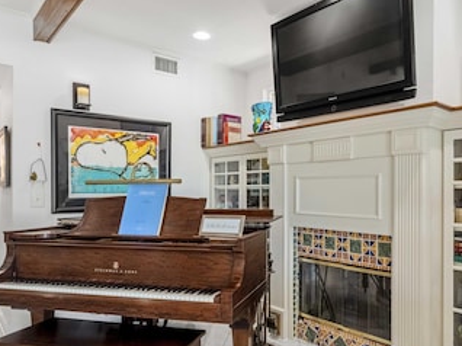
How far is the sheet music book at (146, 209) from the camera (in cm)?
221.5
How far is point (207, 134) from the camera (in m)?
4.129
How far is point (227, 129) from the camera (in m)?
4.012
